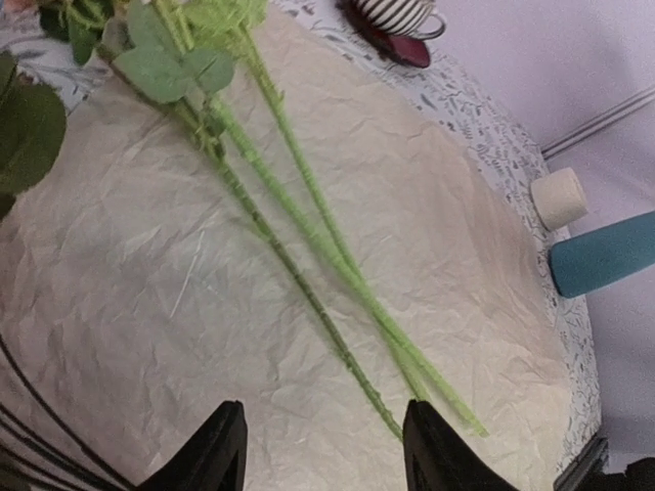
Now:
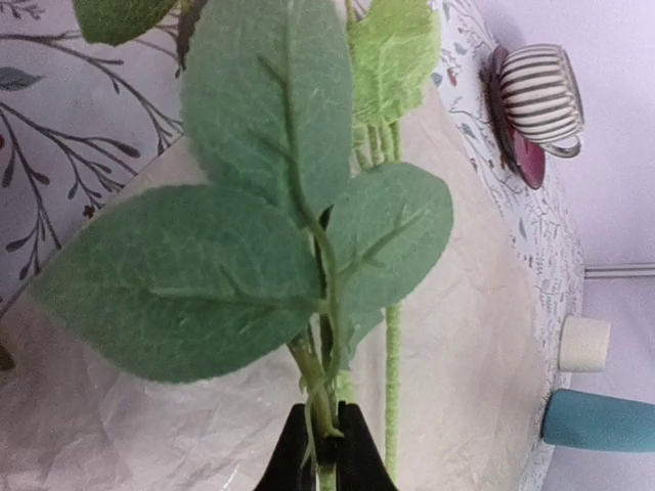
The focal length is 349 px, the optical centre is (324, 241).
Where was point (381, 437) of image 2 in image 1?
[334, 231]
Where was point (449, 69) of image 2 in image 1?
[304, 6]
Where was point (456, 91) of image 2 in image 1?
[315, 17]
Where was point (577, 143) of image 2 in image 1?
[440, 21]
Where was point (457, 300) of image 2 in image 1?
[367, 138]
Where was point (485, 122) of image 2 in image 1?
[352, 32]
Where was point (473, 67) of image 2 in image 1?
[328, 2]
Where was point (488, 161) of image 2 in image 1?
[364, 55]
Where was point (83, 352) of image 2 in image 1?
[88, 158]
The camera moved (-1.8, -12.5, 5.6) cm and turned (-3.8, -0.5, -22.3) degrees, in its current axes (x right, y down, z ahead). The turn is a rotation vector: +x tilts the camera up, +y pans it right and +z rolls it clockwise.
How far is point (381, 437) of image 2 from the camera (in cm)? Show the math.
In image 1: (334, 231)
Lens distortion: too large to triangulate
Depth ≈ 16.9 cm
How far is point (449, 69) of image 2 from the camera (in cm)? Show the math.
In image 1: (304, 6)
Lens distortion: too large to triangulate
Depth ≈ 24.5 cm
